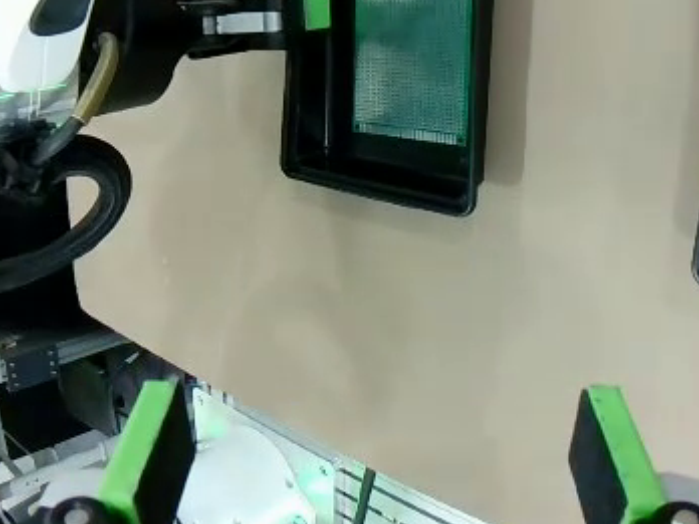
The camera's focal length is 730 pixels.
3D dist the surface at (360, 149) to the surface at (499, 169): 0.094 m
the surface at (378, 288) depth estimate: 0.446 m
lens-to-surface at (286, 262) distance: 0.500 m
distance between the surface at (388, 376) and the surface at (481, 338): 0.081 m
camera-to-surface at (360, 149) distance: 0.427 m
